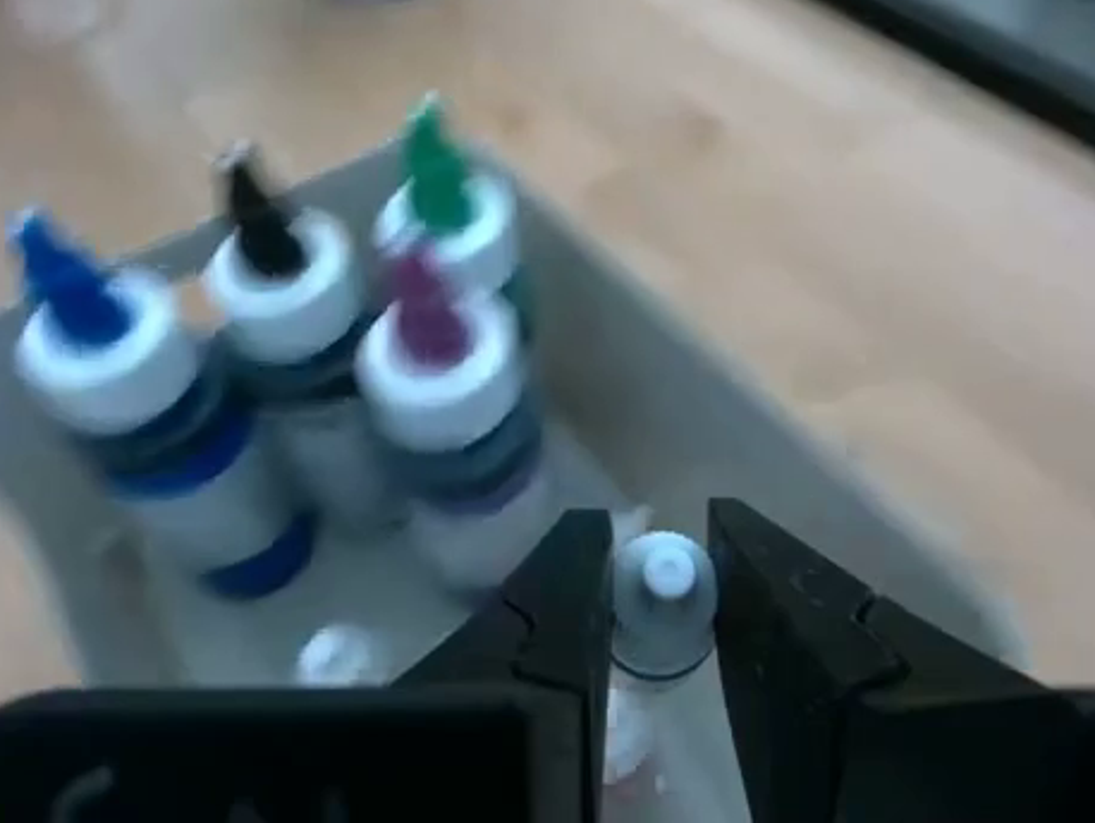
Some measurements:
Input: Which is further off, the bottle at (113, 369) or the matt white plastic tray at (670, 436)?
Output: It's the matt white plastic tray.
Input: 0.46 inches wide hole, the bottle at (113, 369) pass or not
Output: Nope
